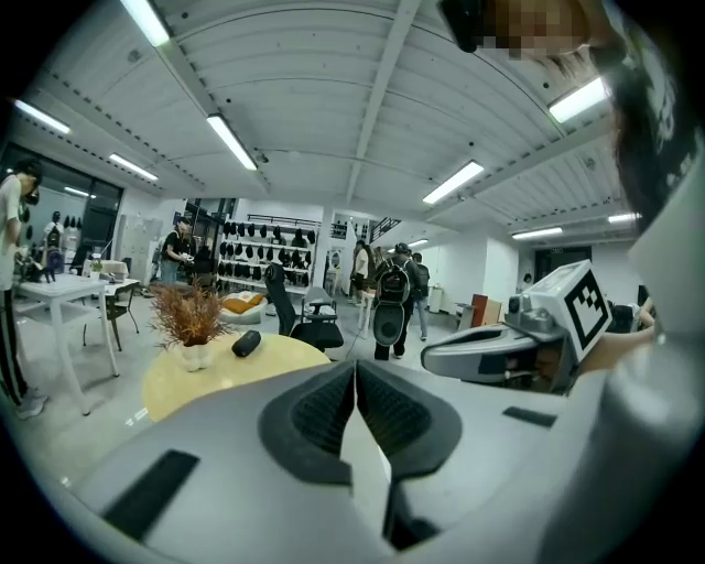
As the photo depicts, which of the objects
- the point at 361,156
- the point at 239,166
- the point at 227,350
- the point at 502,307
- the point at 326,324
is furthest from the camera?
the point at 502,307

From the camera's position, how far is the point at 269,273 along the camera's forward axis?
1.352 meters

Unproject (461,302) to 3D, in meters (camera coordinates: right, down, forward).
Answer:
(2.853, 0.618, 3.891)

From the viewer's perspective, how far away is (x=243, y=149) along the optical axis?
1.636 m

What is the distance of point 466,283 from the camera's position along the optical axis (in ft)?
12.393

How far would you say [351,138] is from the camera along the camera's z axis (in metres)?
1.848

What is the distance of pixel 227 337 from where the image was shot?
1.888 ft

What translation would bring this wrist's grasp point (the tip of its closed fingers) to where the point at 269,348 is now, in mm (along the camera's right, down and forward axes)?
(-333, 220, 472)

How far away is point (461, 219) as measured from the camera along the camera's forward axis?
3.639 metres

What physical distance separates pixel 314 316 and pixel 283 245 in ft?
7.646

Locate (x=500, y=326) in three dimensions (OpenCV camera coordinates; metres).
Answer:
(0.171, 0.055, 0.150)

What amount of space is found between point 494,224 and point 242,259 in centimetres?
580.3

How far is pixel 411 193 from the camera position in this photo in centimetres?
304.3

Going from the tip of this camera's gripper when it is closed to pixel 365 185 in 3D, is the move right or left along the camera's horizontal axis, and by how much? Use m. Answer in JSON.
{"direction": "right", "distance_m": 0.247}

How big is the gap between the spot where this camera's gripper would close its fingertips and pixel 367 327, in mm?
2750

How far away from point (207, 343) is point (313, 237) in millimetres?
2970

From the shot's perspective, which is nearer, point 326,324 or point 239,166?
point 326,324

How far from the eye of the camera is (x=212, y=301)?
394 millimetres

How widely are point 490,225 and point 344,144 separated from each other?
3737mm

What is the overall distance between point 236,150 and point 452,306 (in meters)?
5.599

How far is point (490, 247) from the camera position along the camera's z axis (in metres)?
3.274

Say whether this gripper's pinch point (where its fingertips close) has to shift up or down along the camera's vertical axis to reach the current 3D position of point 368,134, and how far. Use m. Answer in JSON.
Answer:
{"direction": "up", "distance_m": 1.800}

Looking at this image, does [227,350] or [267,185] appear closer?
[227,350]

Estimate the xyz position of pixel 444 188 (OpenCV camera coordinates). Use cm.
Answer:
(132.6, -130.1, 204.2)

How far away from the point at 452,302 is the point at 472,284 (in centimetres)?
78.0

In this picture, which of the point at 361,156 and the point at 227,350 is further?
the point at 361,156

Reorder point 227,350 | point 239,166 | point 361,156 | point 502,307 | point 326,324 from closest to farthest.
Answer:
point 227,350, point 326,324, point 361,156, point 239,166, point 502,307
